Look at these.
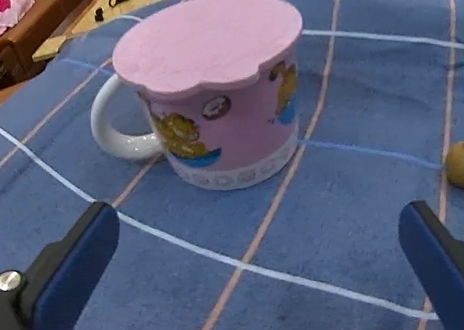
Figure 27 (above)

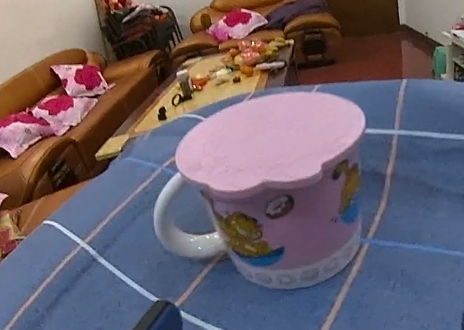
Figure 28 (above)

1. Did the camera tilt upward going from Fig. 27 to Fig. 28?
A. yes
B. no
A
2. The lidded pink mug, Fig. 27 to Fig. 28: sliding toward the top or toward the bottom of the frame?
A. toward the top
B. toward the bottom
B
